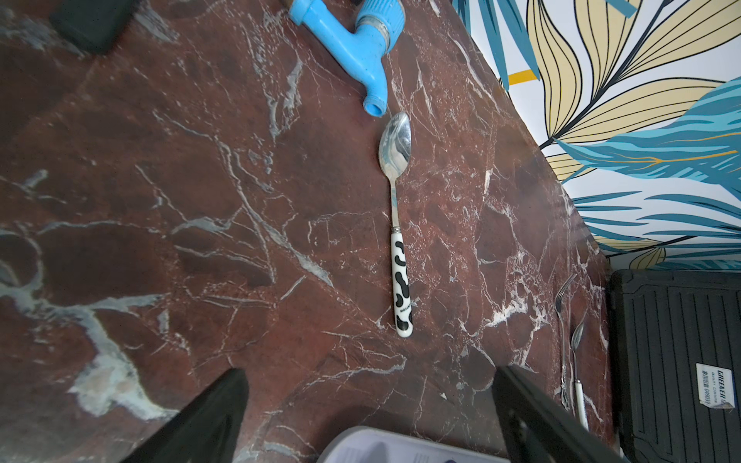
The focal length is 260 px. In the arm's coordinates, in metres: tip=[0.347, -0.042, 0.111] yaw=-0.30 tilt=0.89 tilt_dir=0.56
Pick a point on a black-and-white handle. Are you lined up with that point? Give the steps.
Black-and-white handle: at (400, 282)
Spot straight below the gripper: (277, 332)
Error right in the image ≈ 0.097 m
Error up in the image ≈ 0.029 m
Image right, in the arm's axes = (cos(yaw), sin(yaw)) = (cos(-0.30), sin(-0.30)) = (0.955, -0.296)
Image up, in the arm's axes = (-sin(yaw), cos(yaw)) = (0.296, 0.955)
Move = error right × image right + error up × image up = 0.097 × (0.955, -0.296) + 0.029 × (0.296, 0.955) = (0.101, -0.001) m
New position = tip + move = (0.347, -0.042) + (0.101, -0.001) = (0.448, -0.043) m
Length of the move = √(0.101² + (-0.001)²) = 0.101 m
Lined up (within 0.02 m)? 0.101 ≥ 0.02, so no
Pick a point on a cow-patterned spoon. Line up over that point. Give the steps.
Cow-patterned spoon: at (395, 148)
Spot straight below the gripper: (277, 332)
Error right in the image ≈ 0.086 m
Error up in the image ≈ 0.137 m
Image right, in the arm's axes = (cos(yaw), sin(yaw)) = (cos(-0.30), sin(-0.30)) = (0.955, -0.296)
Image up, in the arm's axes = (-sin(yaw), cos(yaw)) = (0.296, 0.955)
Move = error right × image right + error up × image up = 0.086 × (0.955, -0.296) + 0.137 × (0.296, 0.955) = (0.123, 0.105) m
New position = tip + move = (0.347, -0.042) + (0.123, 0.105) = (0.470, 0.063) m
Length of the move = √(0.123² + 0.105²) = 0.162 m
Lined up before moving (within 0.02 m)? 0.162 ≥ 0.02, so no
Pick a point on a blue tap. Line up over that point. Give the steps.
Blue tap: at (359, 49)
Spot straight below the gripper: (277, 332)
Error right in the image ≈ 0.043 m
Error up in the image ≈ 0.200 m
Image right, in the arm's axes = (cos(yaw), sin(yaw)) = (cos(-0.30), sin(-0.30)) = (0.955, -0.296)
Image up, in the arm's axes = (-sin(yaw), cos(yaw)) = (0.296, 0.955)
Move = error right × image right + error up × image up = 0.043 × (0.955, -0.296) + 0.200 × (0.296, 0.955) = (0.100, 0.178) m
New position = tip + move = (0.347, -0.042) + (0.100, 0.178) = (0.447, 0.136) m
Length of the move = √(0.100² + 0.178²) = 0.204 m
Lined up before moving (within 0.02 m)? 0.204 ≥ 0.02, so no
